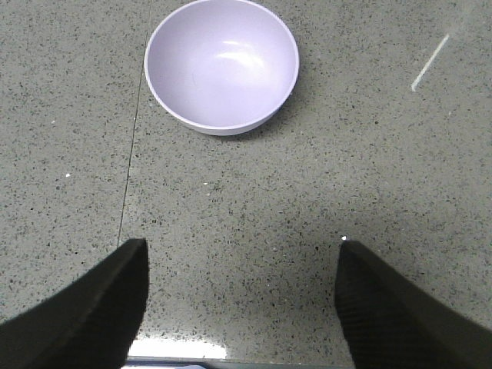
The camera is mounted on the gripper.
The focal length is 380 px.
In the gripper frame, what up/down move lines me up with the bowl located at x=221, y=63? For the arm to point straight at the bowl located at x=221, y=63, its up/down shift in the gripper's own frame is 36mm up.
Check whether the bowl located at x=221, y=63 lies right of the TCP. no
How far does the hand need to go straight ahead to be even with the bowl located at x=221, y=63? Only counting the approach direction, the bowl located at x=221, y=63 is forward of the fingertip plane by 292mm.
